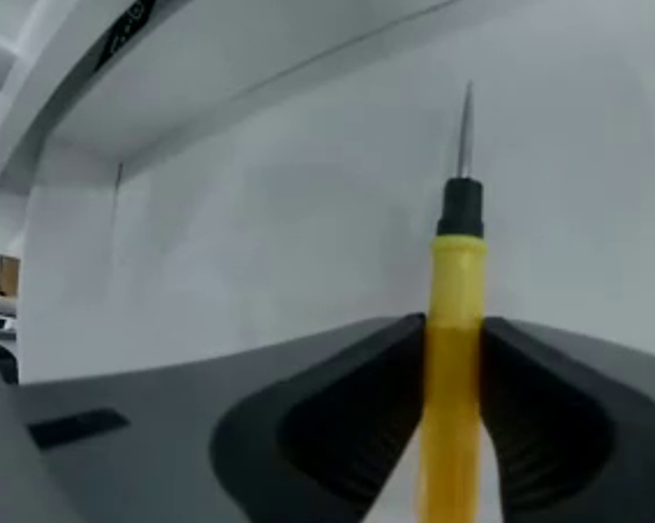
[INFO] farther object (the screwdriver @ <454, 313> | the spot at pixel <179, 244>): the spot at pixel <179, 244>
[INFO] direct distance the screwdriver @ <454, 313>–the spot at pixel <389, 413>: 35mm
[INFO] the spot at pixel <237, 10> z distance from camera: 164mm
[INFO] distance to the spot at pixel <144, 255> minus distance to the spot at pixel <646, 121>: 201mm
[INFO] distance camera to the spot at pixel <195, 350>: 245mm
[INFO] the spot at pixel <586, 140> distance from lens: 109mm
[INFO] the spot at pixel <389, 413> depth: 103mm
